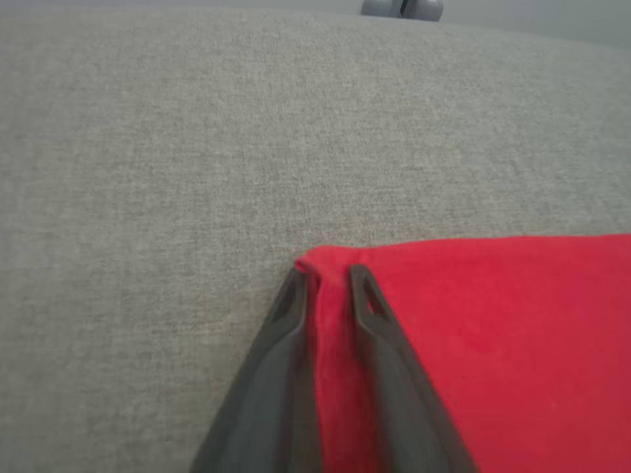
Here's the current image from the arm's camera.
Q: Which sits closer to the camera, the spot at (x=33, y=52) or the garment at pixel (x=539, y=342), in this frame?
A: garment at pixel (x=539, y=342)
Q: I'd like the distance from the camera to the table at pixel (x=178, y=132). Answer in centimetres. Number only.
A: 12.5
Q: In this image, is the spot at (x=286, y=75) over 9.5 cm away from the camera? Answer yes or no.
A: Yes.
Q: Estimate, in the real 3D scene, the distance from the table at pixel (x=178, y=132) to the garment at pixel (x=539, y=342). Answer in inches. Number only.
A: 5.7
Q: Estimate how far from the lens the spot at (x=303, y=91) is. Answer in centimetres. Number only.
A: 14.4
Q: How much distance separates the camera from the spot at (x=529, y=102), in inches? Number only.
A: 6.4
